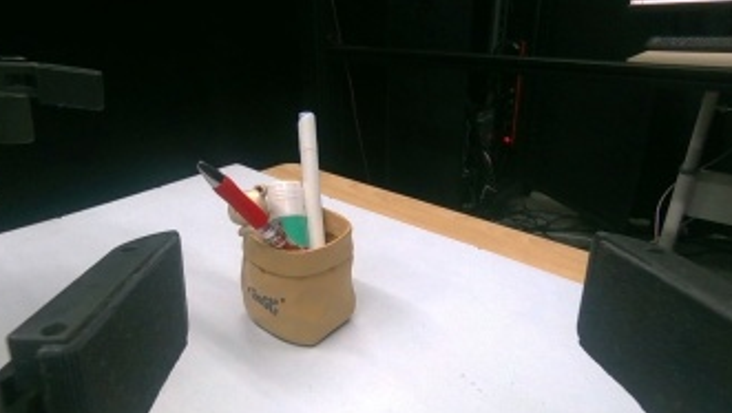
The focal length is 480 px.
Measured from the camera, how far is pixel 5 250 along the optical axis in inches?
17.75

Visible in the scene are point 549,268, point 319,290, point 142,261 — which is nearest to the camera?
point 142,261

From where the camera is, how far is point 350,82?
5.176ft

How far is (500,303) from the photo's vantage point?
0.383 m

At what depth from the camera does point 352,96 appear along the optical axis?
1.590 m

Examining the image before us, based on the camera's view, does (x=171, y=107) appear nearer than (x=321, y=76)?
Yes

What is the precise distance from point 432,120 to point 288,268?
1387 millimetres

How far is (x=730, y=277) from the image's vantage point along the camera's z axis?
1718 millimetres

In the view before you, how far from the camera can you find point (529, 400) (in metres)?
0.289

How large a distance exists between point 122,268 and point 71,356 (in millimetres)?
22

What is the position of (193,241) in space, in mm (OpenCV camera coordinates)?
(-177, 36, 480)

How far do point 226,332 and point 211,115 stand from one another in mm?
1135

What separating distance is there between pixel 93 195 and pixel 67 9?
431 millimetres

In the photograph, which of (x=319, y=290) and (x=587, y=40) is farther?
(x=587, y=40)

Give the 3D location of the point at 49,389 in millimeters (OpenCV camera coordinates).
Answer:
(-40, 23, 56)

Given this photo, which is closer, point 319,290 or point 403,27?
point 319,290

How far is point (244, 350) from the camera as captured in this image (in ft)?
1.071

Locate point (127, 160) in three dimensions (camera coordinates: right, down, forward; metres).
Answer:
(-0.621, -0.121, 1.209)

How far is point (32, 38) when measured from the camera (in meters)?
0.997

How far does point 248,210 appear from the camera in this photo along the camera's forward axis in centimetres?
28.9

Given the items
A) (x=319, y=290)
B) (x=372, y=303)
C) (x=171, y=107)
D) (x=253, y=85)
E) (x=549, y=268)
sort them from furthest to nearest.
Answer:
(x=253, y=85) > (x=171, y=107) > (x=549, y=268) > (x=372, y=303) > (x=319, y=290)

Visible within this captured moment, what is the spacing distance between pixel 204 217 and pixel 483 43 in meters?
1.803

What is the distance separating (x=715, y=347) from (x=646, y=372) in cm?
1.3
